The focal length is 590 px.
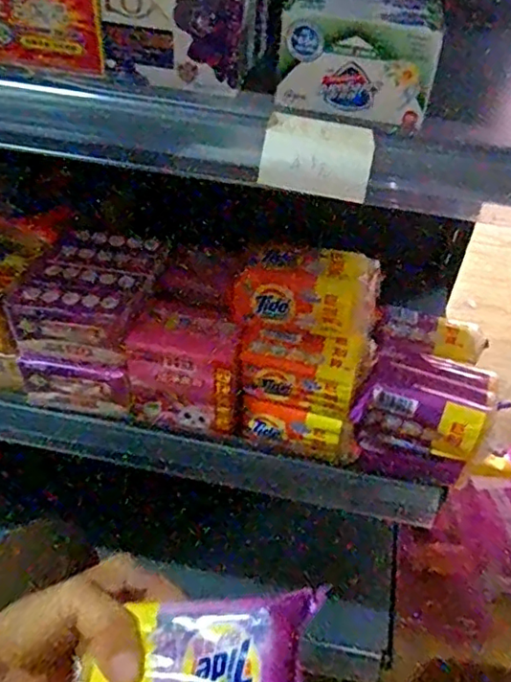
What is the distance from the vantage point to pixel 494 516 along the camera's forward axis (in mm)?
1049

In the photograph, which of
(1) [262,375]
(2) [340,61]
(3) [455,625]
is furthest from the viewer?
(3) [455,625]

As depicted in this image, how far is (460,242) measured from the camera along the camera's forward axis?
80.7 cm

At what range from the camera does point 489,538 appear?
1.04 m

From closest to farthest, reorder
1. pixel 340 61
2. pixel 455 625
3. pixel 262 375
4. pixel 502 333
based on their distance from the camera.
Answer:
pixel 340 61 < pixel 262 375 < pixel 455 625 < pixel 502 333

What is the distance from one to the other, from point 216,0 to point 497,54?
0.37 m

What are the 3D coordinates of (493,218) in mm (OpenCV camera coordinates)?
(699, -357, 1671)

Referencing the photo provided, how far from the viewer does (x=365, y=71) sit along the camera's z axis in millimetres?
345

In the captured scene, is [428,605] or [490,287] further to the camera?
[490,287]

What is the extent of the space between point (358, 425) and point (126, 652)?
299mm

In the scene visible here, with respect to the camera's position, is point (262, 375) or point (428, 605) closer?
point (262, 375)

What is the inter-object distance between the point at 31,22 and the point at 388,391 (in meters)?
0.39

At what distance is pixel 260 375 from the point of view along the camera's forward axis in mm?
560

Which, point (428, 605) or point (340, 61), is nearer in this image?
point (340, 61)

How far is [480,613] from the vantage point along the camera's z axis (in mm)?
990

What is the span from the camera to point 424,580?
41.97 inches

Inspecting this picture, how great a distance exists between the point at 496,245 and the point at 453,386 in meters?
1.26

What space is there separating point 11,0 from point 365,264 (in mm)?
353

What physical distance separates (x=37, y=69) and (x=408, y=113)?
0.25 m

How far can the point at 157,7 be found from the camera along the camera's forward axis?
0.35m

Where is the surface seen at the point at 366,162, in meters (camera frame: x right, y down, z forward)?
(0.070, -0.112, 0.360)

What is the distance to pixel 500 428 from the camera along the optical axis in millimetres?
1218

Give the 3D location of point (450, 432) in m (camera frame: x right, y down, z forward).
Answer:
(0.173, 0.080, 0.525)
